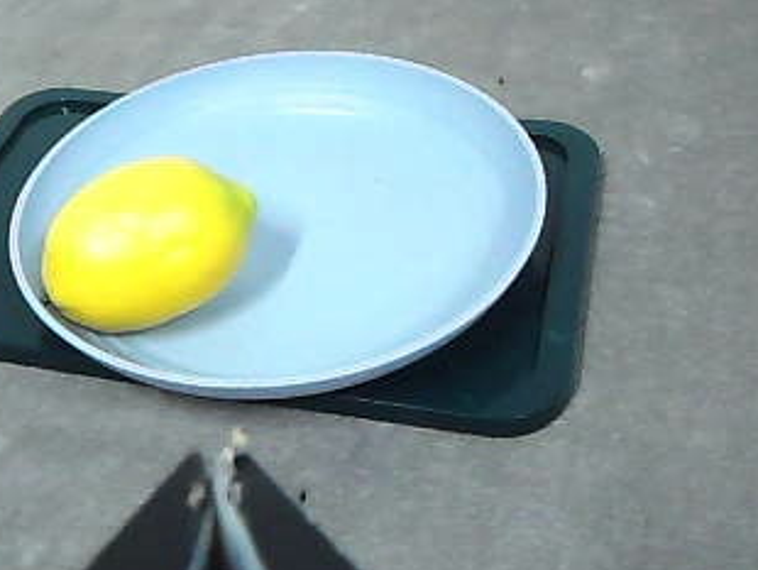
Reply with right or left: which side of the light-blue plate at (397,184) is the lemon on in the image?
left
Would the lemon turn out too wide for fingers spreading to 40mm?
Yes.
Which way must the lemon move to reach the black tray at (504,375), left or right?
right
